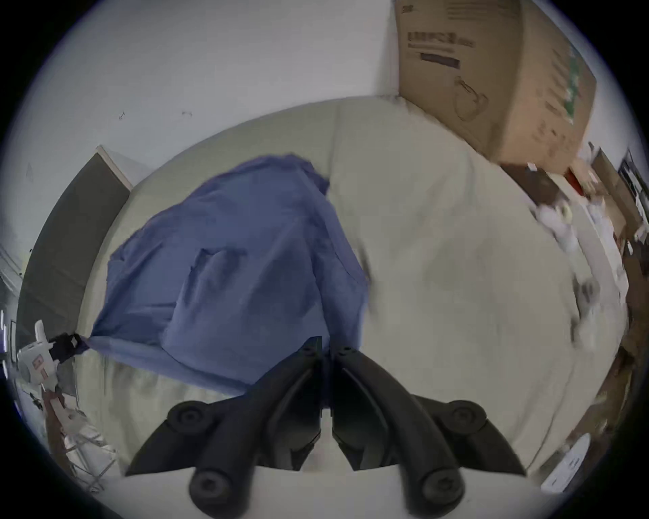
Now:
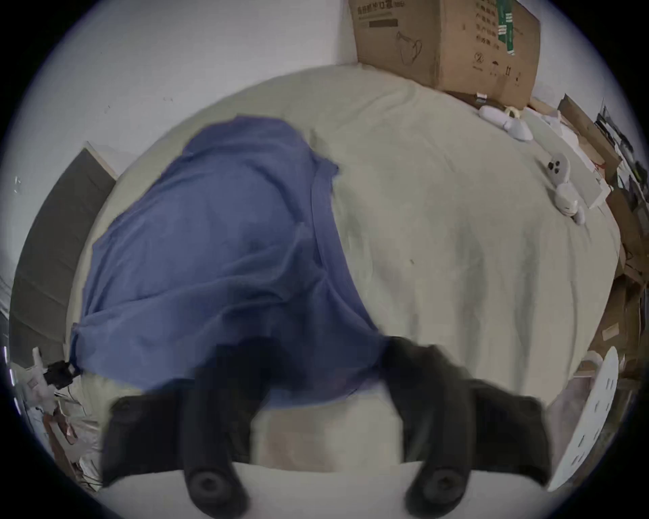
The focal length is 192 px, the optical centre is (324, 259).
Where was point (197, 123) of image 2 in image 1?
[218, 158]
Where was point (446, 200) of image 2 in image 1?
[475, 380]
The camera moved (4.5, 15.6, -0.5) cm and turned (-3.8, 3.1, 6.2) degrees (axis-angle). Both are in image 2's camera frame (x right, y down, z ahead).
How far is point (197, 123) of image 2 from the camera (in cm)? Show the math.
Match in image 1: (218, 158)
Lens distortion: too large to triangulate
Depth by eye ≈ 44.4 cm
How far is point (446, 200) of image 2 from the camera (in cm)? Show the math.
Match in image 1: (475, 380)
Lens distortion: too large to triangulate
Depth by eye ≈ 15.4 cm
